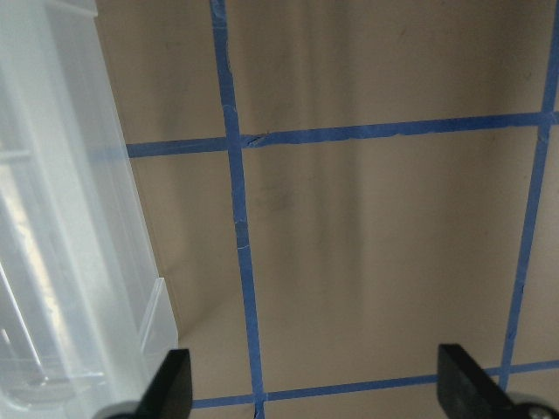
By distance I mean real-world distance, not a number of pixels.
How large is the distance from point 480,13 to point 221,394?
0.373 metres

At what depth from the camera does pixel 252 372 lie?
36.7 cm

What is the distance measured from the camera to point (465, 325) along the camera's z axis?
36.7 centimetres

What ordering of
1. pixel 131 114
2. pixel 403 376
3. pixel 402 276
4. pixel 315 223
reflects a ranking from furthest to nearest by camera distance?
pixel 403 376
pixel 402 276
pixel 315 223
pixel 131 114

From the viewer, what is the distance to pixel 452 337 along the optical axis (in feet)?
1.218

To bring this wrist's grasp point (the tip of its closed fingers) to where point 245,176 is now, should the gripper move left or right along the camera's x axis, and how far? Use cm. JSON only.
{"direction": "left", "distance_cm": 3.8}

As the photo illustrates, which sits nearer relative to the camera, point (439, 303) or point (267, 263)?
point (267, 263)

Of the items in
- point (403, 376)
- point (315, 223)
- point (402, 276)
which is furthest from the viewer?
point (403, 376)

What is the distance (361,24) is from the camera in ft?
0.901

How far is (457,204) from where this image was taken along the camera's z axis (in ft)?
1.070

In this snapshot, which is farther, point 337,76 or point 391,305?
point 391,305

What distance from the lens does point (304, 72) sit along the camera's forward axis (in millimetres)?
283

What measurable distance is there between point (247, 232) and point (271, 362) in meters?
0.129

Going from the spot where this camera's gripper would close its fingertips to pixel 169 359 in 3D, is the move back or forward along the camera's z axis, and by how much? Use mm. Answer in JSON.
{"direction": "back", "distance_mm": 24}

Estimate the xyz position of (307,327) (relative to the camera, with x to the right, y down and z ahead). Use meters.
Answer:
(0.022, 0.103, 0.355)

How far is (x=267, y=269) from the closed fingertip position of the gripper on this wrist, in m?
0.174

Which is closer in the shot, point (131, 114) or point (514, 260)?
point (131, 114)

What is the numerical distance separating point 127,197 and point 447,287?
274mm

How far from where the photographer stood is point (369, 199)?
319mm

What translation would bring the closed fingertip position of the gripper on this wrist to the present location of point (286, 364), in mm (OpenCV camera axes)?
(-7, 82, 207)

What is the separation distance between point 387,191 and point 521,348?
0.214 m

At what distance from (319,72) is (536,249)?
24.0 cm

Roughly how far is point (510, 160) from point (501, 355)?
19.1cm

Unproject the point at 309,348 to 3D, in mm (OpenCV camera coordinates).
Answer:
(25, 125, 363)

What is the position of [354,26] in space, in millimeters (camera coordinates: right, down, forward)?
(49, -124, 275)

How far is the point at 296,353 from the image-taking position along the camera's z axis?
14.33 inches

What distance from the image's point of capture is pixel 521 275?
0.354 m
